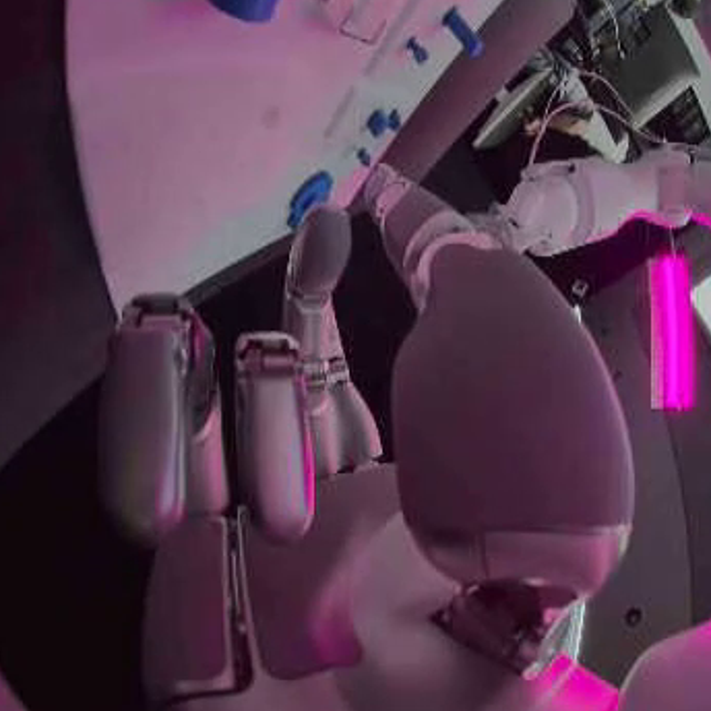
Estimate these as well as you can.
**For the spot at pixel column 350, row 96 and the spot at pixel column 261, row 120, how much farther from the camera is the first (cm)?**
by 4.2 centimeters

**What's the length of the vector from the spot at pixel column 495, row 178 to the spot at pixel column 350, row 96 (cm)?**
I get 249.5 centimeters.

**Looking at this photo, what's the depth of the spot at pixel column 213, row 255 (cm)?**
27.6 centimeters from the camera.

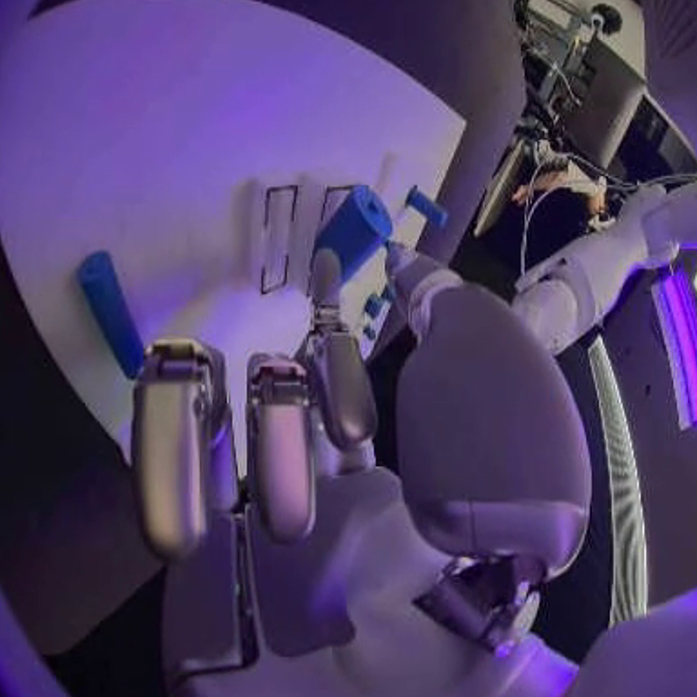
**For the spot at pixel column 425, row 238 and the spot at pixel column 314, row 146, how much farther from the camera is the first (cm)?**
by 25.0 centimeters

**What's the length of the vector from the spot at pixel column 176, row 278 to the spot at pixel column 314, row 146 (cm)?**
I get 9.3 centimeters.

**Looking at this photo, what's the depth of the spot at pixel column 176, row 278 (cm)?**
10.2 centimeters from the camera.

